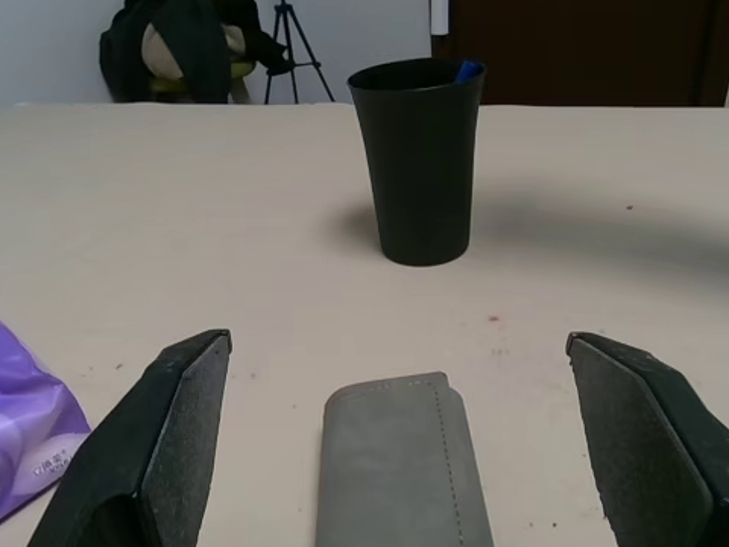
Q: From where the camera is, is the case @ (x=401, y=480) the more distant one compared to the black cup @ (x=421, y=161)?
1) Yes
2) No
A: 2) No
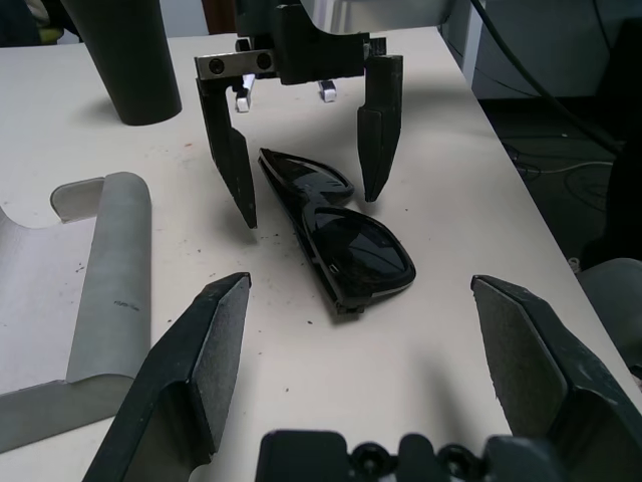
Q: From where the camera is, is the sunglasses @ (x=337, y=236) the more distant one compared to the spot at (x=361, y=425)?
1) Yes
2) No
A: 1) Yes
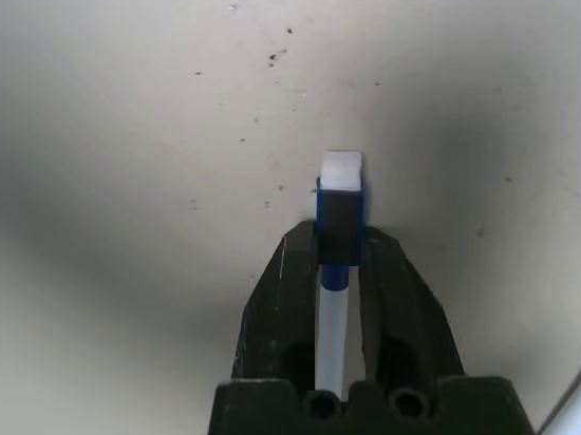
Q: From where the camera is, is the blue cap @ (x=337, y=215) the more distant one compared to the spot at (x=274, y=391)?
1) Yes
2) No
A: 1) Yes
